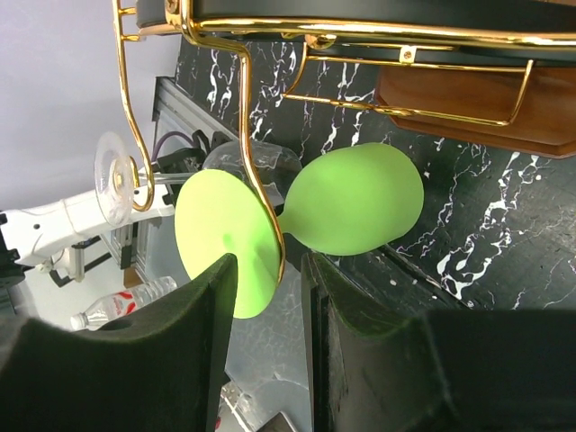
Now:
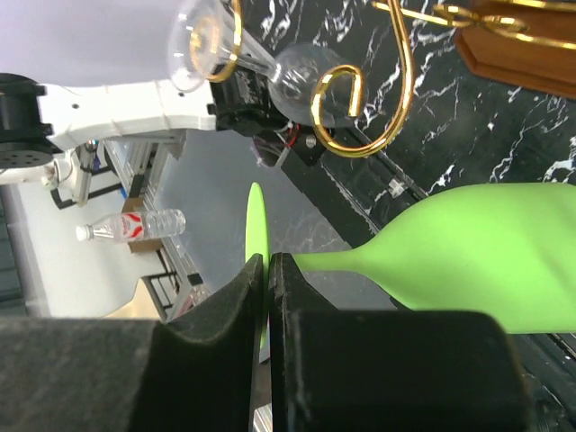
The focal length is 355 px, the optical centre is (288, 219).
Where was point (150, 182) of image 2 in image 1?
[138, 251]
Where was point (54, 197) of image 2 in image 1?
[53, 277]
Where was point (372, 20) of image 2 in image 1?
[302, 86]
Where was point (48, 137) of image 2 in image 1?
[15, 261]
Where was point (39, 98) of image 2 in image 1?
[1, 227]
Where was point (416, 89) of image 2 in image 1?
[354, 144]
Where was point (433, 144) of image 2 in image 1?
hidden
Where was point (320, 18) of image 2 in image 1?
[258, 88]
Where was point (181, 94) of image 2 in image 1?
[136, 191]
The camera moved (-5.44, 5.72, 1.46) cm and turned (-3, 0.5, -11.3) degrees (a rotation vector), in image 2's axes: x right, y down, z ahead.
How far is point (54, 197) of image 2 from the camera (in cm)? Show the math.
In image 1: (53, 277)
Lens distortion: small
Corrected for the turn = (53, 277) rotated by (3, -0.5, 11.3) degrees = (44, 211)
Shift in y = 211 - 197 = 14 px
Pixels from centre = 211 - 219 = -8 px
Depth = (focal length * move down - pixels from centre * move ahead) / shift = (355 * 5.72 - (-8) * 1.46) / 14 = (2030.6 - (-11.68)) / 14 = 2042.28 / 14 = 145.9 cm
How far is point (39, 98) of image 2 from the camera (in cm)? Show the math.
In image 1: (1, 227)
Lens distortion: small
Corrected for the turn = (1, 227) rotated by (3, -0.5, 11.3) degrees = (0, 151)
Shift in y = 151 - 98 = 53 px
Pixels from centre = 151 - 219 = -68 px
Depth = (focal length * move down - pixels from centre * move ahead) / shift = (355 * 5.72 - (-68) * 1.46) / 53 = (2030.6 - (-99.28)) / 53 = 2129.88 / 53 = 40.2 cm
